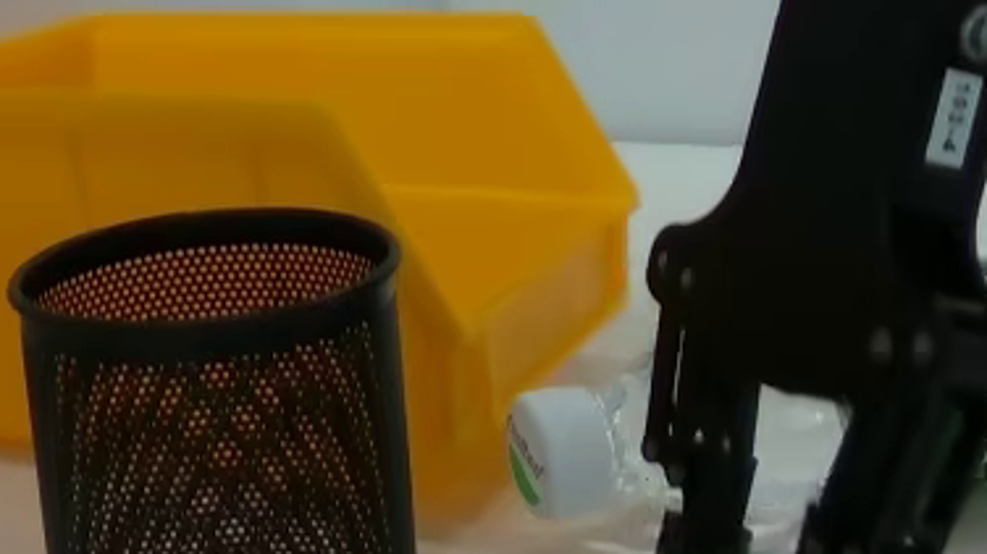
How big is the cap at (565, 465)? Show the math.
True size ≈ 3.1 cm
Edge pixels: (549, 387), (576, 518)
Size in the image = sqrt((576 - 549)^2 + (518 - 387)^2) = 134 px
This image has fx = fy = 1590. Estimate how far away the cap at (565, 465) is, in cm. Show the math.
Distance = focal length * true size / size in the image = 1590 * 3.1 / 134 = 36.8 cm
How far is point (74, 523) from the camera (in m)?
0.313
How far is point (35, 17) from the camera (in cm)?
58.2
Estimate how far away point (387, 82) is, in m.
0.528
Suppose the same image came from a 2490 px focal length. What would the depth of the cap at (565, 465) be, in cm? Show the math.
Distance = focal length * true size / size in the image = 2490 * 3.1 / 134 = 57.6 cm
